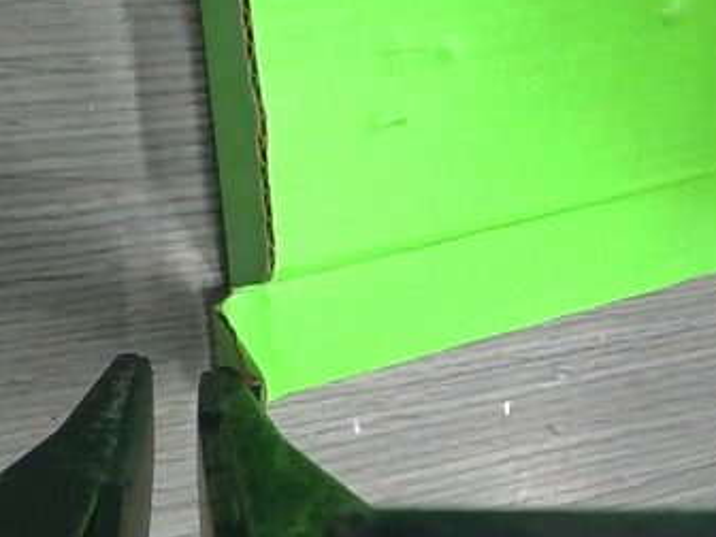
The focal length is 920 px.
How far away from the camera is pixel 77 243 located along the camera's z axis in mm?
141

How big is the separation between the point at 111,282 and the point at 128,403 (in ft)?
0.119

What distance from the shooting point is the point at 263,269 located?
0.152 meters

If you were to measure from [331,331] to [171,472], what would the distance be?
39 millimetres

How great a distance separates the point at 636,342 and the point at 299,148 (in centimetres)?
9.6

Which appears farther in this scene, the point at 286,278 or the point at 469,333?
the point at 469,333

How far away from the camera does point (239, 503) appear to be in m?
0.084

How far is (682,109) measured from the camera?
0.182 m

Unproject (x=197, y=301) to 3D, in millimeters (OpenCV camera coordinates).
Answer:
(-28, 6, 155)

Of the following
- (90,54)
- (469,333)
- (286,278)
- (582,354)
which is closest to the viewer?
(90,54)

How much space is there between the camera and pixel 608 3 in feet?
0.547

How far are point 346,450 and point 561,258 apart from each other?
0.054m

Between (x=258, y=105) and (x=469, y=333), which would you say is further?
(x=469, y=333)

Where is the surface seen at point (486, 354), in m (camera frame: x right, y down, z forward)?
(0.024, 0.017, 0.189)

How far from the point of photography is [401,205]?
16.1cm

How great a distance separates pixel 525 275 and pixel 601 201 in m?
0.020

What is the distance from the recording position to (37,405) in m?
0.148

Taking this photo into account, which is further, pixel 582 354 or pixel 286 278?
pixel 582 354

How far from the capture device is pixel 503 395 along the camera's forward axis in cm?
19.6

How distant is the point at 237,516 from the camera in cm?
8.1

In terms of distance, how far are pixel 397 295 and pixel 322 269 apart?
0.016m

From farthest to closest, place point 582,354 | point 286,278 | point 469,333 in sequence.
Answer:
point 582,354 > point 469,333 > point 286,278

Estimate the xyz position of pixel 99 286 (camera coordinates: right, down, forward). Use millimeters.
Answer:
(-42, 3, 145)
